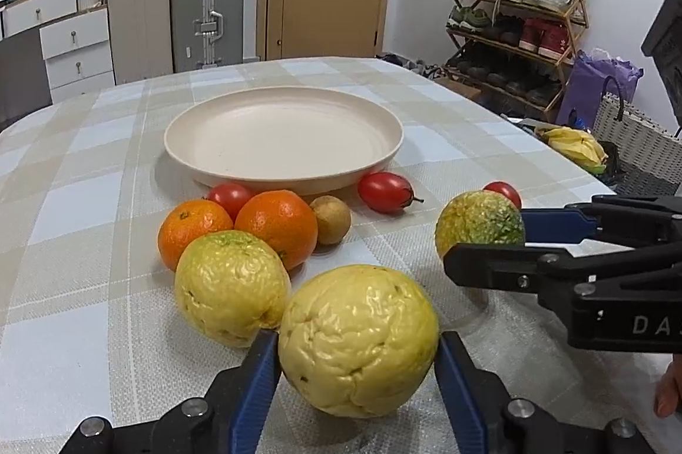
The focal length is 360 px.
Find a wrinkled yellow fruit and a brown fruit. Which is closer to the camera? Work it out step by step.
Wrinkled yellow fruit: at (358, 339), depth ≈ 9.6 cm
Brown fruit: at (330, 219), depth ≈ 19.5 cm
Comparison: 9.6 < 19.5
Answer: wrinkled yellow fruit
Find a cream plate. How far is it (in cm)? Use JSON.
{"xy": [285, 140], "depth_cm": 30.2}
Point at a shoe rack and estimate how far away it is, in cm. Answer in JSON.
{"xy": [520, 15], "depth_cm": 132.6}
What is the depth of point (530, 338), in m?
0.170
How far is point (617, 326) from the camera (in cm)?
8.6
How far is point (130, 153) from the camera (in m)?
0.280
